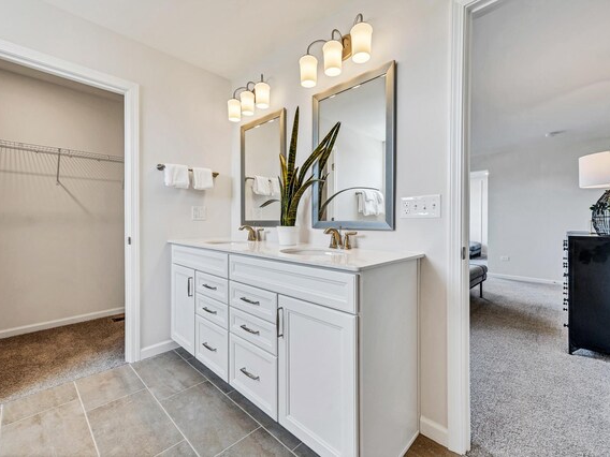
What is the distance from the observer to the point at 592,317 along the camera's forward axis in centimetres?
212

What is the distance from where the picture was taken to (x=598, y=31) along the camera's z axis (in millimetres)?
1941

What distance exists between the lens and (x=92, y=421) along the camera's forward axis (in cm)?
150

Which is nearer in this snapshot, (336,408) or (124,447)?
(336,408)

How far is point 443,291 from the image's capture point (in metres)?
1.32

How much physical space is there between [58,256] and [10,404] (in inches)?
61.4

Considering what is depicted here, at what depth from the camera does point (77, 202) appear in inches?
115

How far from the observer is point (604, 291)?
2059 mm

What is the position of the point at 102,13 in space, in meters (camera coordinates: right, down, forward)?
(-1.30, -1.39, 1.88)

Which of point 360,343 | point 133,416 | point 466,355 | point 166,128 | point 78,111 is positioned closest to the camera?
point 360,343

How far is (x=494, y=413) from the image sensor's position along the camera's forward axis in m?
1.49

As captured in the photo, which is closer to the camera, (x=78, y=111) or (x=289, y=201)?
(x=289, y=201)

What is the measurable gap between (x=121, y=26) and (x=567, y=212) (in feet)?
20.3

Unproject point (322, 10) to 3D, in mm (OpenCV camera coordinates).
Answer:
(115, -1364, 1773)

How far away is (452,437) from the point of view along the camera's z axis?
1275mm

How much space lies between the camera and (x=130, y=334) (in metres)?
2.14

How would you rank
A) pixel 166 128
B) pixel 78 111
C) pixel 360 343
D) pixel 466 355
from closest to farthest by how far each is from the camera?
pixel 360 343, pixel 466 355, pixel 166 128, pixel 78 111

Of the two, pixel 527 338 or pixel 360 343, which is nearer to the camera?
pixel 360 343

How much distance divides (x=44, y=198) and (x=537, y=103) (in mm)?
5200

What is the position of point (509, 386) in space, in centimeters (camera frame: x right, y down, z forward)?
(128, 99, 174)

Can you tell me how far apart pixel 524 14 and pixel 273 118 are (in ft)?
5.92

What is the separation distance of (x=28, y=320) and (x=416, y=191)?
344cm

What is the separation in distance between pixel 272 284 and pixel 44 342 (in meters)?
2.37
